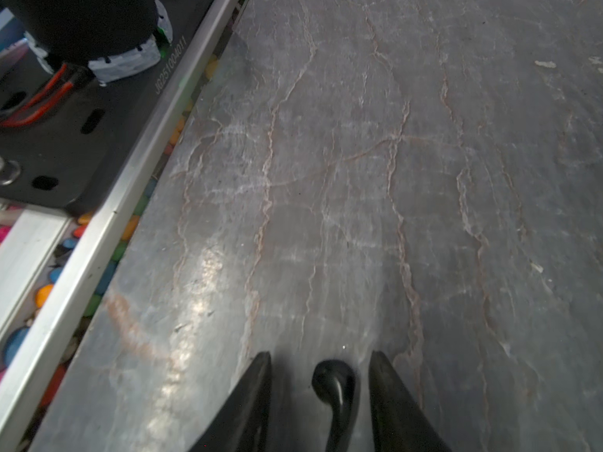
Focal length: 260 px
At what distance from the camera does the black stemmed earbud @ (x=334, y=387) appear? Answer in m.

Roughly 0.094 m.

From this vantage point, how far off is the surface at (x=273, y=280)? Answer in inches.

Roughly 4.6 in.

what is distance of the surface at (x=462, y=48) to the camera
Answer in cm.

Roughly 18.4 cm.

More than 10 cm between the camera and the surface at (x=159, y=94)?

Yes.

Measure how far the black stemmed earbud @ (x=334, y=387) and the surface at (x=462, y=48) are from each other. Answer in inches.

Roughly 8.9 in.

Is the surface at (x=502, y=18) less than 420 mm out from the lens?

Yes.

